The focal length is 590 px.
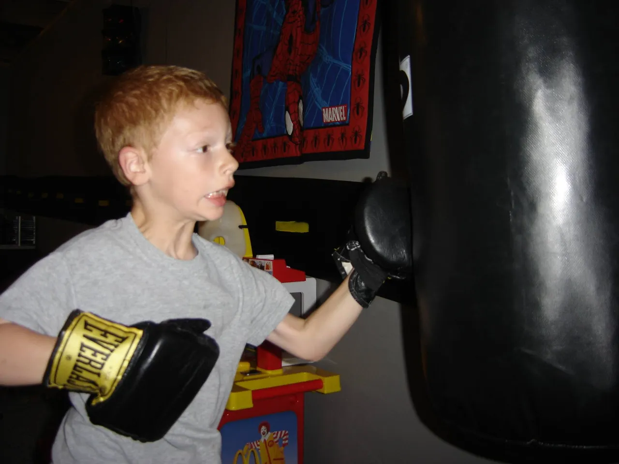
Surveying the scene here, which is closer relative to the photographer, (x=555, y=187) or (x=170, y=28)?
(x=555, y=187)

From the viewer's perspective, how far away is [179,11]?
390 cm

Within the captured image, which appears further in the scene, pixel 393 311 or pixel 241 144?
pixel 241 144

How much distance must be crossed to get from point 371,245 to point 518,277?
1.22ft

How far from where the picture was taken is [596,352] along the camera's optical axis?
87cm

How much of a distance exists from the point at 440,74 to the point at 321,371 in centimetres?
144

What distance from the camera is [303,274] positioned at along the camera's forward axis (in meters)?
2.32

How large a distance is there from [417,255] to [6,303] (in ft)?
2.29

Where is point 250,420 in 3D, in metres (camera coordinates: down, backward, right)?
(0.65, -2.03, -0.20)

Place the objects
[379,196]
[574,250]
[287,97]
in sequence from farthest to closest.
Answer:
[287,97] > [379,196] > [574,250]

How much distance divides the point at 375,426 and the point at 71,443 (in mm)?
1303

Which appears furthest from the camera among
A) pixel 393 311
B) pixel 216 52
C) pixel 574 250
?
pixel 216 52

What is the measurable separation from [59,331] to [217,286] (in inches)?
12.0

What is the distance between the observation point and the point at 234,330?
1201 mm

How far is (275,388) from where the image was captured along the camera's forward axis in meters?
2.00

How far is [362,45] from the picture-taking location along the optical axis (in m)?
2.06

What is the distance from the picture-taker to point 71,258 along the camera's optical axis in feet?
3.37

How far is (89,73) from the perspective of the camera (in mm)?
5680

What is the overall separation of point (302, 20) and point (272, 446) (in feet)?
5.38

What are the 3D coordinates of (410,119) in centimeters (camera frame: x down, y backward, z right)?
(-20, -107, 18)

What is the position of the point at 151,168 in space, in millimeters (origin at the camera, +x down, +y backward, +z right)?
(-118, -1114, -297)

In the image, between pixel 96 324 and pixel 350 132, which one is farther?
pixel 350 132

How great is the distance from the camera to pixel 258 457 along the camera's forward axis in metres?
2.05
